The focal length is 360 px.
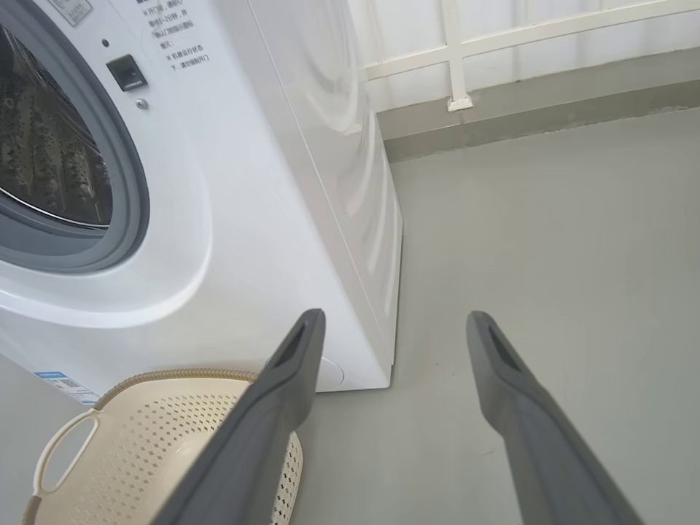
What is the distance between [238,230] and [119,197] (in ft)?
0.39

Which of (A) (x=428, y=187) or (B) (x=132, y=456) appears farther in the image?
(A) (x=428, y=187)

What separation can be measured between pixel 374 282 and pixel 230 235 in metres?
0.21

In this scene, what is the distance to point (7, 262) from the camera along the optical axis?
1.508 ft

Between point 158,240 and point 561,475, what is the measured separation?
0.41 meters

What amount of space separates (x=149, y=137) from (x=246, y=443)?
31.8cm

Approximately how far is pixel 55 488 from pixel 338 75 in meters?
0.60

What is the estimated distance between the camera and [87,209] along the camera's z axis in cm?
51.5

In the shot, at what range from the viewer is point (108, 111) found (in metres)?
0.30

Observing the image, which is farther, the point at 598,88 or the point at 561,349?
the point at 598,88

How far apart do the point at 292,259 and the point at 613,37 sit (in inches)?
46.78

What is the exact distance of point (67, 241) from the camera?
45.2cm

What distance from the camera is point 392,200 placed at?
2.366 feet

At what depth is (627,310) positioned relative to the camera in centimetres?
48.7

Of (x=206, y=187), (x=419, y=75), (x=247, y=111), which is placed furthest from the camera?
(x=419, y=75)

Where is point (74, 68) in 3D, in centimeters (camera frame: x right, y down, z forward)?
(-20.6, -14.6, 28.2)

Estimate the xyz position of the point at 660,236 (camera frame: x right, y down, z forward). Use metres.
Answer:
(0.524, -0.044, 0.558)

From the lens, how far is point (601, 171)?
2.410ft

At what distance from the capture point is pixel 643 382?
41.2 centimetres

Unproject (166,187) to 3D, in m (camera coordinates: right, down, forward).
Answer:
(-0.167, -0.069, 0.348)

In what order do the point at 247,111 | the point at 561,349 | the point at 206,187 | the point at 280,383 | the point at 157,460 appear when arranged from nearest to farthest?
the point at 280,383 → the point at 247,111 → the point at 206,187 → the point at 561,349 → the point at 157,460

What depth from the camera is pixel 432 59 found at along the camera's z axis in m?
0.96

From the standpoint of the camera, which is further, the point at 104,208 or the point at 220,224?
the point at 104,208
